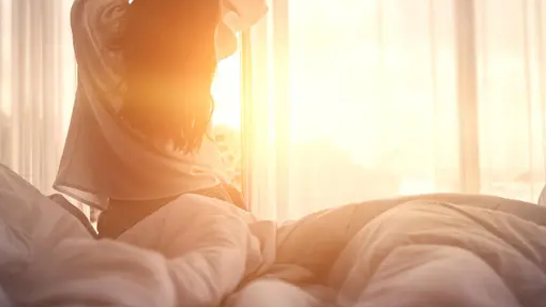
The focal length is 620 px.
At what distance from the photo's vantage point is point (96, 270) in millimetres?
495

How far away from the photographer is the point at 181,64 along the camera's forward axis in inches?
51.1

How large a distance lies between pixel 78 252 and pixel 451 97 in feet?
8.09

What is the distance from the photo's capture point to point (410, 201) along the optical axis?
888 millimetres

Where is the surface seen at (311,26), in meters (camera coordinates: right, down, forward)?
(0.17, -0.56, 2.71)

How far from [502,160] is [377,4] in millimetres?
873

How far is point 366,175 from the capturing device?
2.71 meters

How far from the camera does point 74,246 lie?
0.55m

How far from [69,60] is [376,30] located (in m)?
1.36

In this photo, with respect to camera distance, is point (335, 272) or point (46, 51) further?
point (46, 51)

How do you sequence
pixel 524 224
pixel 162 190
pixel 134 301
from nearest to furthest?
1. pixel 134 301
2. pixel 524 224
3. pixel 162 190

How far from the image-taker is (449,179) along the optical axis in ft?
9.03

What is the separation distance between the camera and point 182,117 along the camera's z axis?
1.32 m

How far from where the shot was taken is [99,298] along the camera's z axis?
1.48 feet

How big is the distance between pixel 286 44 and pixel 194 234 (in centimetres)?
213

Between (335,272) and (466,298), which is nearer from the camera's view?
(466,298)

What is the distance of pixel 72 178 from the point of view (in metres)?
1.33

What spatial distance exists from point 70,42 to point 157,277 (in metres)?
2.40

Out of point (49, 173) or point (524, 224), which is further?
point (49, 173)

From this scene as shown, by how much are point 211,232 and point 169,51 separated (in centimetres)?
70

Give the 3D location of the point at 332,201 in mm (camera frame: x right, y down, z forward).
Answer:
(252, 205, 2685)

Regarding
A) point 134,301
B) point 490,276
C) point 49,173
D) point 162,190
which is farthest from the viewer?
point 49,173

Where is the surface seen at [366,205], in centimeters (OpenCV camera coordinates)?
(13, 7, 90)
